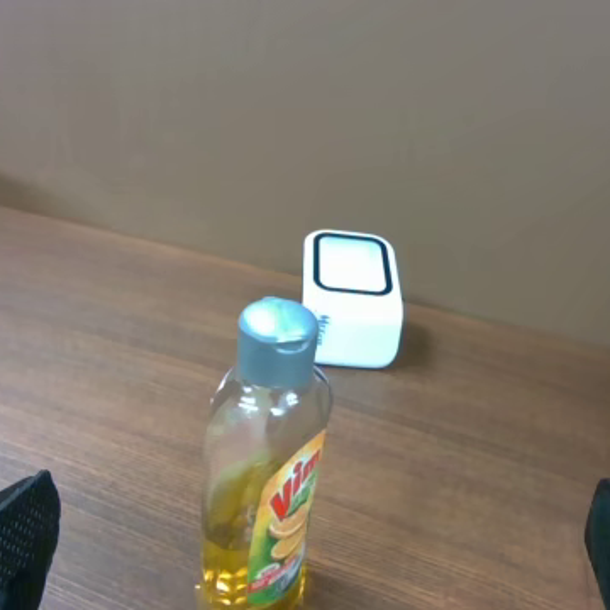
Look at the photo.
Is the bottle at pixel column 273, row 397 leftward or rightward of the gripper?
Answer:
left
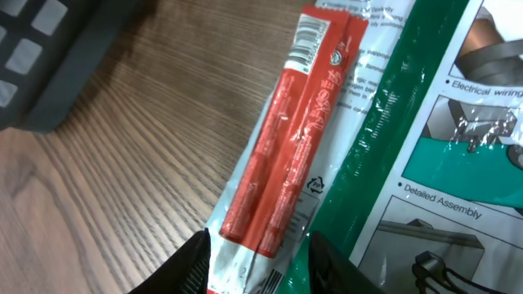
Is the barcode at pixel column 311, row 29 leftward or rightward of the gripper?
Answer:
right
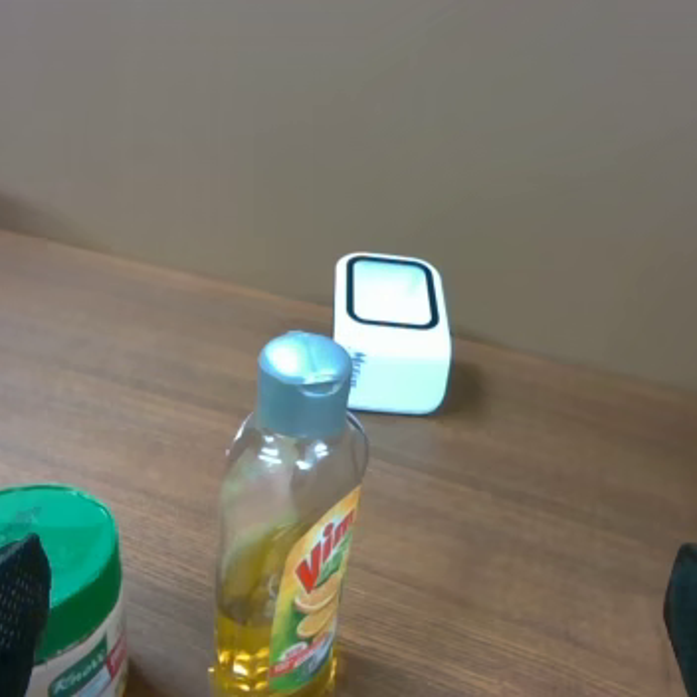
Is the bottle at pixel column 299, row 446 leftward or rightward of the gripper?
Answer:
left
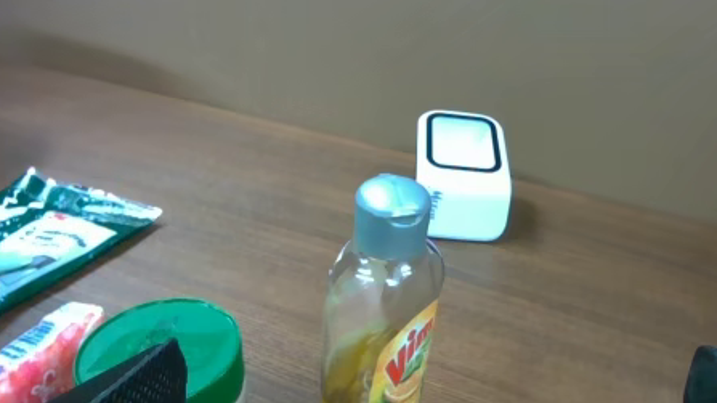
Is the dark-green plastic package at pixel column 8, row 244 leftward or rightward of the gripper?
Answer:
left
